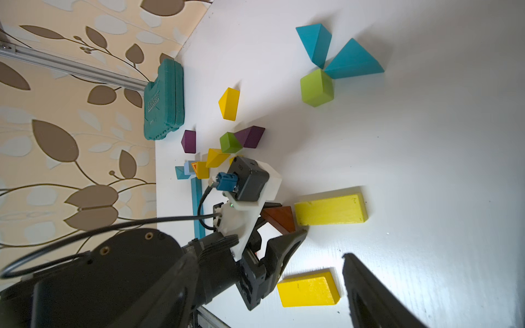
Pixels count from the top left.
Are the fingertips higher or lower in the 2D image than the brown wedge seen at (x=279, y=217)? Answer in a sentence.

In the 2D image, the fingertips appear lower than the brown wedge seen at (x=279, y=217).

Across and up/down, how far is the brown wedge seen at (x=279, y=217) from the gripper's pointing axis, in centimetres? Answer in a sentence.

The alignment correction needed for the brown wedge seen at (x=279, y=217) in the gripper's frame is 1.7 cm right and 9.6 cm down.

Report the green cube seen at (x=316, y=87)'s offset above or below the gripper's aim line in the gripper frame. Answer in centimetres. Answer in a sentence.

The up/down move of the end effector in its own frame that lines it up with the green cube seen at (x=316, y=87) is 6.2 cm up.

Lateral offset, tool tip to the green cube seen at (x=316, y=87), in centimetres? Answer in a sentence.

Compared with the fingertips, the green cube seen at (x=316, y=87) sits off to the side by 5.8 cm right.

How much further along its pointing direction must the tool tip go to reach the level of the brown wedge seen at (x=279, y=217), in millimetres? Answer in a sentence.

The gripper's remaining advance to be level with the brown wedge seen at (x=279, y=217) is 137 mm.

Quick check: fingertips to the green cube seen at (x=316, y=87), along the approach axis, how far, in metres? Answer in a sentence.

Measured along the approach axis, the fingertips are short of the green cube seen at (x=316, y=87) by 0.172 m.

